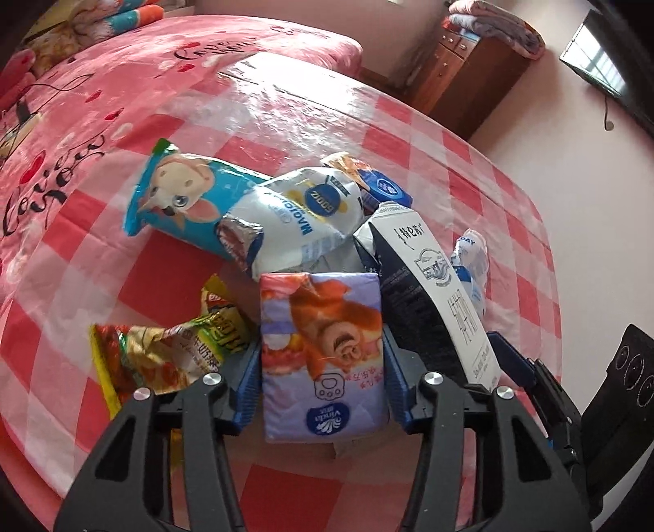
camera distance: the spot at pixel [388, 78] less than the spot at pixel [318, 218]?
no
By how much does the camera's distance to the spot at pixel [435, 80] exceed its distance to the spot at pixel [390, 454]? Use a full sentence.
Subtracting the depth of the spot at pixel [390, 454] from that of the spot at pixel [435, 80] gives 1.022 m.
How far does the camera sit from the spot at pixel [207, 148]? Use a full sentence.
Judging by eye, the spot at pixel [207, 148] is 0.180 m from the camera.
Straight-line distance, the spot at pixel [241, 319] to the spot at pixel [446, 90]? Use a full sentence.
distance from the spot at pixel [241, 319] to the spot at pixel [446, 90] is roughly 1.499 m
What depth does the camera see the spot at pixel [446, 90] at? Use a full sentence.
Judging by eye, the spot at pixel [446, 90] is 0.992 m from the camera.
distance from camera to the spot at pixel [241, 319]? Use a full sentence.
In camera coordinates, the spot at pixel [241, 319] has a depth of 0.116 m.
